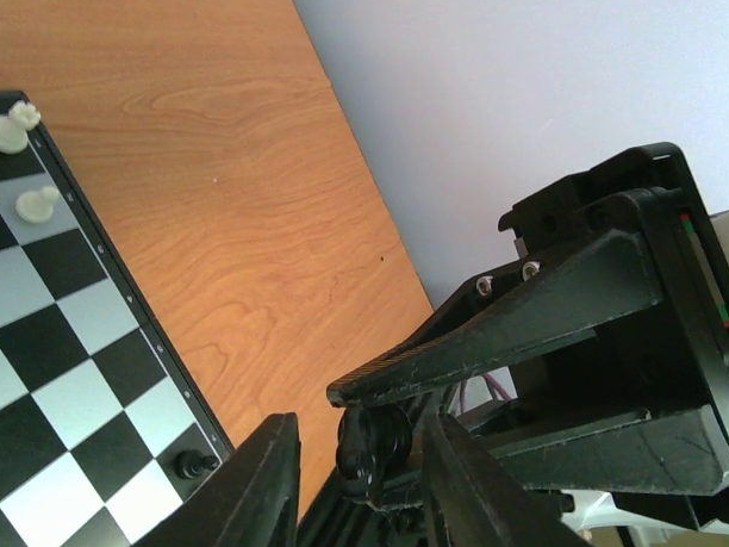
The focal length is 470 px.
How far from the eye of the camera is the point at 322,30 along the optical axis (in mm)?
642

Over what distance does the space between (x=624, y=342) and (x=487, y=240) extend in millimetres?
550

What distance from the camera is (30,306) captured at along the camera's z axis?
21.7 centimetres

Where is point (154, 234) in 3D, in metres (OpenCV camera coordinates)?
(-0.139, -0.026, 0.305)

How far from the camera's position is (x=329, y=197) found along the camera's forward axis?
50.2 centimetres

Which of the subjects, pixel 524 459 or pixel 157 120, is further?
pixel 157 120

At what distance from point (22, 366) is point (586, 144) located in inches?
23.37

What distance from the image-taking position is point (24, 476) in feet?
0.643

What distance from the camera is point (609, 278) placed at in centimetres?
10.7

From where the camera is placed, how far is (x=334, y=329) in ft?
1.447

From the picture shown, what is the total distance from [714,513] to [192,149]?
360mm

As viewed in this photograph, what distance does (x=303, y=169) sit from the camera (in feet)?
1.555

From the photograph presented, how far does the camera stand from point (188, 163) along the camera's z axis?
0.348 metres

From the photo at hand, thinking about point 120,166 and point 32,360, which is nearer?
point 32,360

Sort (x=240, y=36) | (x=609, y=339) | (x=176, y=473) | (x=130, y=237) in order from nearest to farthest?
(x=609, y=339) → (x=176, y=473) → (x=130, y=237) → (x=240, y=36)

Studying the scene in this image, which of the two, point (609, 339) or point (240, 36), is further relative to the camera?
point (240, 36)

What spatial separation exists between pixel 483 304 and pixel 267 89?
0.392 meters

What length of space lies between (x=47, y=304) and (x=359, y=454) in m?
0.202

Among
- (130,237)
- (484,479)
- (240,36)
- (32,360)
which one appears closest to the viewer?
(484,479)

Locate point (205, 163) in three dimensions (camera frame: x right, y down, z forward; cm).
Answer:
(-12.5, -8.6, 36.3)

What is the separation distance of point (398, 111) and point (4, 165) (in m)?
0.502

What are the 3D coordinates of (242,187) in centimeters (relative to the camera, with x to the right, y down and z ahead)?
(-10.3, -7.2, 39.1)

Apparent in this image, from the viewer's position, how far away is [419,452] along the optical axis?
10.8cm
